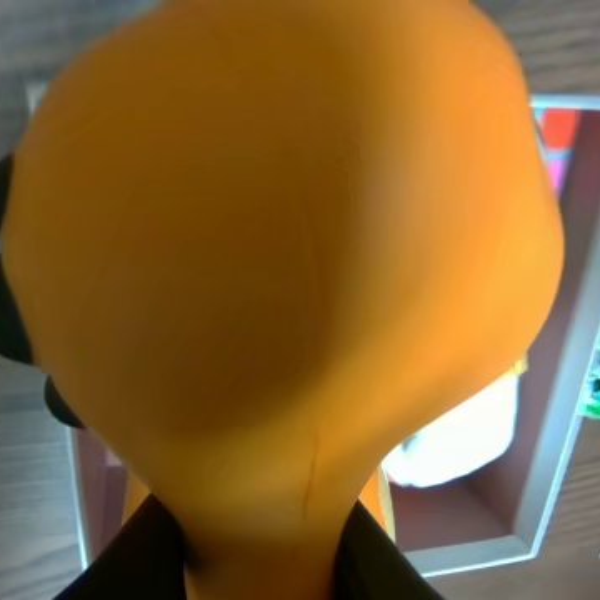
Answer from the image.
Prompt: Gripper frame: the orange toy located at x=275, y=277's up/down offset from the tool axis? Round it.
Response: 5 cm up.

